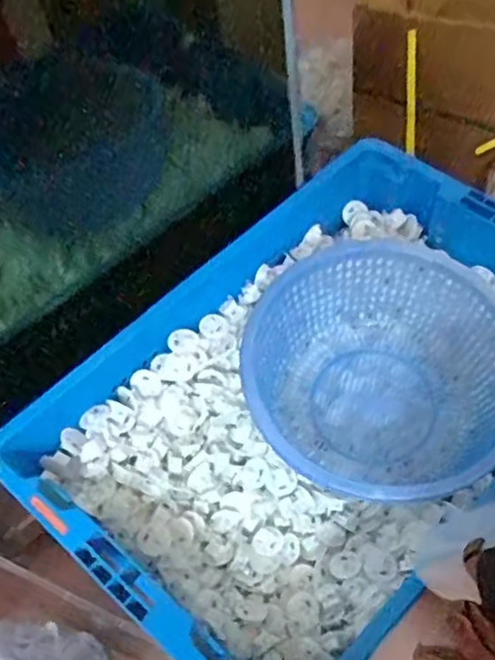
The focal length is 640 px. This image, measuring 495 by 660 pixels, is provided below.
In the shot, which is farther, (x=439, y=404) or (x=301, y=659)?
(x=439, y=404)

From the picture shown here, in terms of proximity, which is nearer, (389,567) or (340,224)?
(389,567)

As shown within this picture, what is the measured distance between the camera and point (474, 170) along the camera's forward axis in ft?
3.431

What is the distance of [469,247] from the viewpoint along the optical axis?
75.9 centimetres

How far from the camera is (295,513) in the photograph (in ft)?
2.129

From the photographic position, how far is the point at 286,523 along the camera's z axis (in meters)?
0.652

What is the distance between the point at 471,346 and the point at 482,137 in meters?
0.466

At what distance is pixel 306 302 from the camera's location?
0.695 m

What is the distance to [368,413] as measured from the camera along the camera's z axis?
2.310 feet

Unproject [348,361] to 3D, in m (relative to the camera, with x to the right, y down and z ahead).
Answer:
(0.118, 0.038, 0.731)

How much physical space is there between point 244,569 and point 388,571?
14.8cm

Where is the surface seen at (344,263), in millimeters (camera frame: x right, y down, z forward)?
(104, -65, 688)

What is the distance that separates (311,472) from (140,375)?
236mm

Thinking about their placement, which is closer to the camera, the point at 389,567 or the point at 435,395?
the point at 389,567

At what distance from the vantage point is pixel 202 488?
0.665 meters

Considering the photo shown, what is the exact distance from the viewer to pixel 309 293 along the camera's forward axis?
695 mm

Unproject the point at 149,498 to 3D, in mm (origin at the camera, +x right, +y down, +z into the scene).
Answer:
(-102, 177, 654)

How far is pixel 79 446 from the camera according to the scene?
2.187 ft

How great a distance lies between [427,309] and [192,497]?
326 millimetres

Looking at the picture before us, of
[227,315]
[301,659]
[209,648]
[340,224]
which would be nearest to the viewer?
[209,648]

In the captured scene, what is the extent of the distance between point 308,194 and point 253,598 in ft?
1.615

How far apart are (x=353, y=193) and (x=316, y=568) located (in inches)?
18.37

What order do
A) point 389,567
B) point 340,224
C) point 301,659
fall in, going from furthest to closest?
1. point 340,224
2. point 389,567
3. point 301,659
